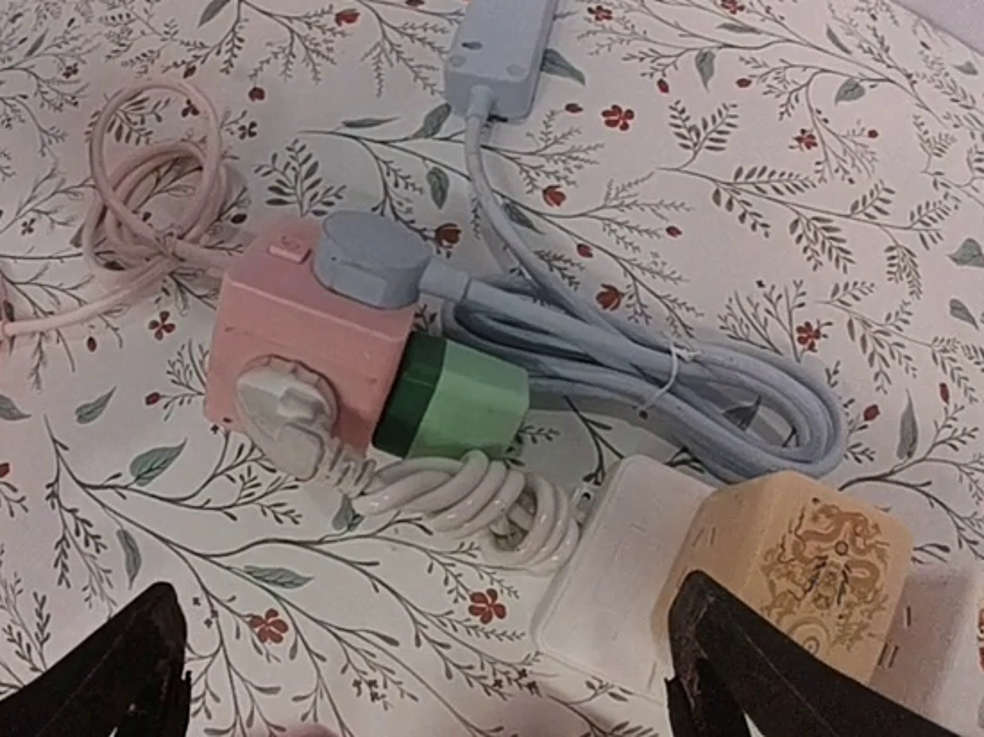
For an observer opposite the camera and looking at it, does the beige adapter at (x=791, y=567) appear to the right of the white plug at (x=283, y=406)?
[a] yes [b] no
b
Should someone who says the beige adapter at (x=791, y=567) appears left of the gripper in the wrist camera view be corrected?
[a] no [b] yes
b
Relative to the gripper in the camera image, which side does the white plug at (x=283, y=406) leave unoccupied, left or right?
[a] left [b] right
b
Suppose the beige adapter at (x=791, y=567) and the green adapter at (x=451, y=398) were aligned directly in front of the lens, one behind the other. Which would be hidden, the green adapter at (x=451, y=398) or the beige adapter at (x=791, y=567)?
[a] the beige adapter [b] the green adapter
b
